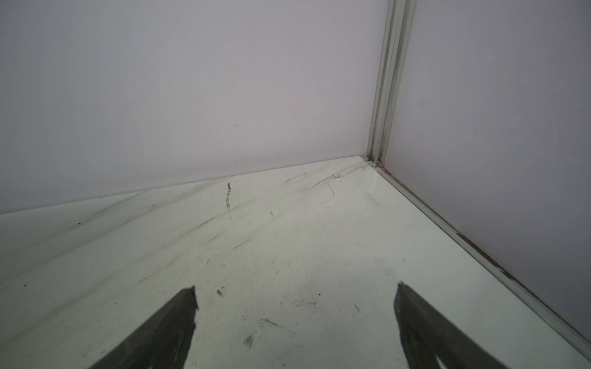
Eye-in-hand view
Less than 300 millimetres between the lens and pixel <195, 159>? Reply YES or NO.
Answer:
NO
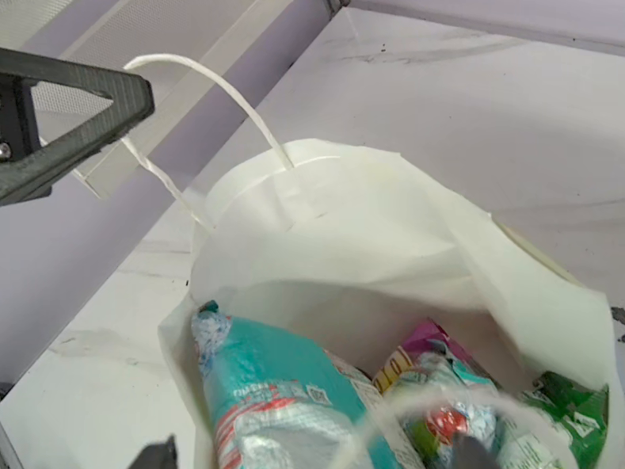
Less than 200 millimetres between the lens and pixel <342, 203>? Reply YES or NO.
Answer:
NO
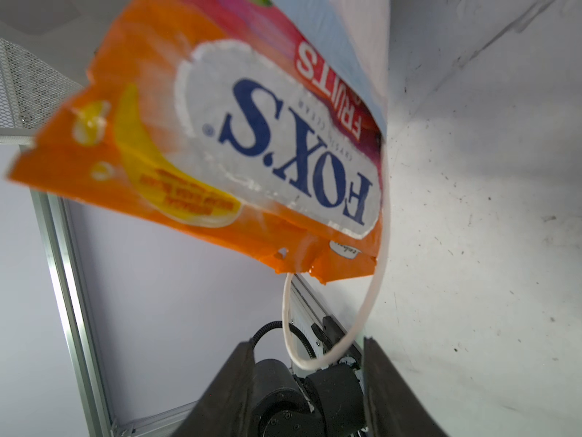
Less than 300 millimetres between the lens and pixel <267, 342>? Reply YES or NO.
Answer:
NO
